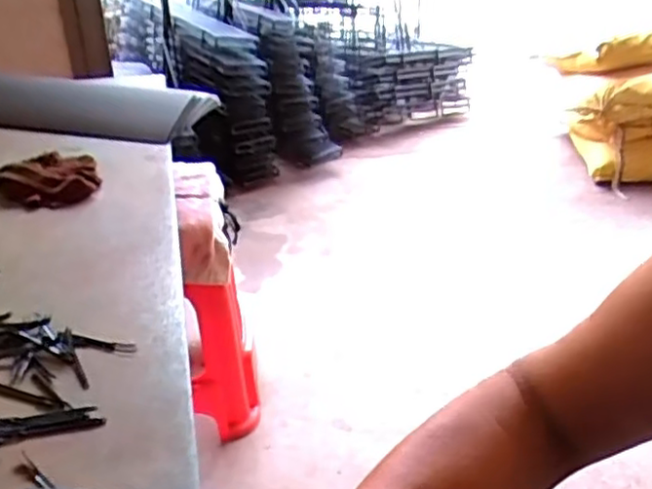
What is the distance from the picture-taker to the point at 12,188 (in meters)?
0.978

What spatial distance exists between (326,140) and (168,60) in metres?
0.555

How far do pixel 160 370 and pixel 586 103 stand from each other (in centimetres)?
192.5

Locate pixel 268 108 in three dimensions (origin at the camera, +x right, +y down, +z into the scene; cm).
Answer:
(-16.9, -39.9, 198.9)

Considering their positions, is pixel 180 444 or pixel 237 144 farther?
pixel 237 144

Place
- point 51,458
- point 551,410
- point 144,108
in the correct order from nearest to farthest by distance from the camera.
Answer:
point 551,410, point 51,458, point 144,108

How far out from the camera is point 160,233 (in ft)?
2.998

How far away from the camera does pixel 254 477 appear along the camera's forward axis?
1265 millimetres

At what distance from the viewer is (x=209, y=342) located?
1.262 meters

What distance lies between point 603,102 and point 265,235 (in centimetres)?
117.7

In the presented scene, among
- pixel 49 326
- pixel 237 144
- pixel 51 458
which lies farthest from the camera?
pixel 237 144

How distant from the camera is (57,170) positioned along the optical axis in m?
0.998

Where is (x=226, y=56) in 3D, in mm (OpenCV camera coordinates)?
(-266, -504, 1815)

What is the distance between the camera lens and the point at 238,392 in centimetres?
132.0

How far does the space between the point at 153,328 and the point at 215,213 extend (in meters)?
0.478

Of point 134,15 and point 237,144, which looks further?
point 134,15

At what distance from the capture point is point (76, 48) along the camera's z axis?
6.307 feet

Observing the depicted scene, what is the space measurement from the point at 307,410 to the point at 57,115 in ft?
2.479

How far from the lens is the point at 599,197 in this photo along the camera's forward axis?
219.8 centimetres

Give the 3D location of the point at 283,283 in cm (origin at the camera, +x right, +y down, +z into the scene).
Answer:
(-11.5, 10.5, 181.0)

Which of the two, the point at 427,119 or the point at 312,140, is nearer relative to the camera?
the point at 312,140

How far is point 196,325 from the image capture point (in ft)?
4.022

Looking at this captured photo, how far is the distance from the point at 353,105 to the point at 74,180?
1.476 meters
